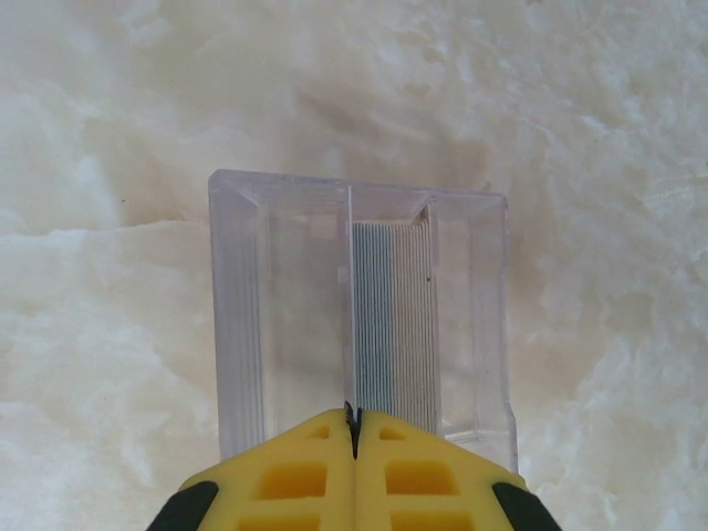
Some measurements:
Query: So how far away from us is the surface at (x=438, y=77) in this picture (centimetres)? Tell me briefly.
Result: In camera coordinates, the surface at (x=438, y=77) has a depth of 19.6 centimetres.
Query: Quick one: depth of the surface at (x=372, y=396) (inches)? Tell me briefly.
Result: From the lens, the surface at (x=372, y=396) is about 7.0 inches away.
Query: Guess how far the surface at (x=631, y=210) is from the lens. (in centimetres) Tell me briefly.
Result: The z-distance from the camera to the surface at (x=631, y=210) is 23.8 centimetres.
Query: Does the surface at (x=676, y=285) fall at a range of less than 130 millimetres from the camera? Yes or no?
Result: No
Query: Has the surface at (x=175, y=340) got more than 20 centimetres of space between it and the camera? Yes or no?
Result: No
